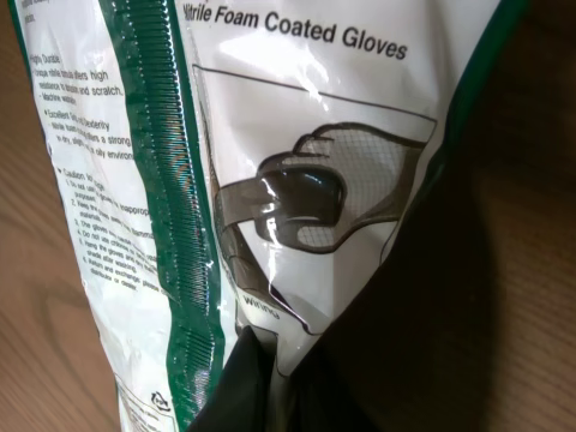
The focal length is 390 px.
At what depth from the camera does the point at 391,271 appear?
6.41 inches

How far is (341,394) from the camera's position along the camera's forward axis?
0.062m

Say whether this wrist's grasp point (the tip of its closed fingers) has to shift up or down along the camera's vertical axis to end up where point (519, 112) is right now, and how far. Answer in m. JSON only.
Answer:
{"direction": "up", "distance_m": 0.072}

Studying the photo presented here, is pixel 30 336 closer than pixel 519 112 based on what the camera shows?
No

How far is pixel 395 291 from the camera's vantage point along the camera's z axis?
0.162m

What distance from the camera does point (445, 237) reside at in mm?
154

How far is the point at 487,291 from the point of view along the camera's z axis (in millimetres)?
150

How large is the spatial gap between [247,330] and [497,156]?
0.379 feet

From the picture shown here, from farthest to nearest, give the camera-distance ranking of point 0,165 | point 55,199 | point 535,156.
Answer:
point 0,165 → point 55,199 → point 535,156

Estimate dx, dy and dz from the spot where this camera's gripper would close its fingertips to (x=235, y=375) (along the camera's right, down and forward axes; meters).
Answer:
(-0.005, -0.006, -0.027)

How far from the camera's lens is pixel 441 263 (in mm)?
155

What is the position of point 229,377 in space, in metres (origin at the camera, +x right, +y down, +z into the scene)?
(-0.010, 0.028, 0.067)

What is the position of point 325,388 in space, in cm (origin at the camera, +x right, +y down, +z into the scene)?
(0.6, 2.8, 6.4)

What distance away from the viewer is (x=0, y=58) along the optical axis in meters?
0.252

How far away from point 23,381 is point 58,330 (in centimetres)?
5.8

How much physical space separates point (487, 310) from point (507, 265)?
18mm

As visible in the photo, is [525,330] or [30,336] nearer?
[525,330]

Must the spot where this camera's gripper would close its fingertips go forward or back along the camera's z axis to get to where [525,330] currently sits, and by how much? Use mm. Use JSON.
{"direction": "forward", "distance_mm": 51}

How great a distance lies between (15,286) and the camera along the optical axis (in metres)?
0.261

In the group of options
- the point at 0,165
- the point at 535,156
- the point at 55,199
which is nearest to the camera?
the point at 535,156

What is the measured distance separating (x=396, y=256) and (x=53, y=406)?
247 mm

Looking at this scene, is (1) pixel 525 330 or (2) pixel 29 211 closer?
(1) pixel 525 330

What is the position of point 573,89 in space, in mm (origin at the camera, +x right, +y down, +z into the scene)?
(97, -43, 136)

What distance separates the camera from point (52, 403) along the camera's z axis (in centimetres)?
25.3

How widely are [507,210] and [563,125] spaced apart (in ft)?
0.112

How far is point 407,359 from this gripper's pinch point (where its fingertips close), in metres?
0.089

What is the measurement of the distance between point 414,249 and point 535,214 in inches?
1.72
